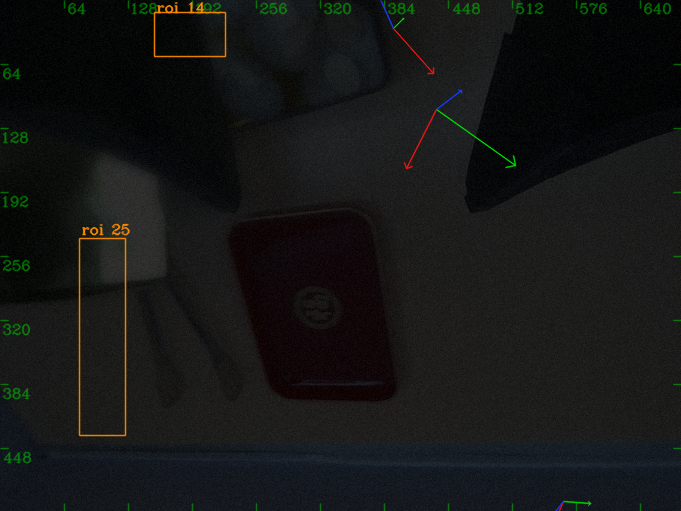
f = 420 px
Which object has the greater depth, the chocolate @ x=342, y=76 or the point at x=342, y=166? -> point at x=342, y=166
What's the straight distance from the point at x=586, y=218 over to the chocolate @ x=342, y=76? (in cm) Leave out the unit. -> 25.4
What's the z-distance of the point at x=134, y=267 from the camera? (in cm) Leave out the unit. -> 33.3
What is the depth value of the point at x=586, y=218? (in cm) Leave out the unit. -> 37.6
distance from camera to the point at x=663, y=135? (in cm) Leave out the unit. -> 33.8
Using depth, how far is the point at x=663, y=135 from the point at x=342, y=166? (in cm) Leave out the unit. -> 27.5
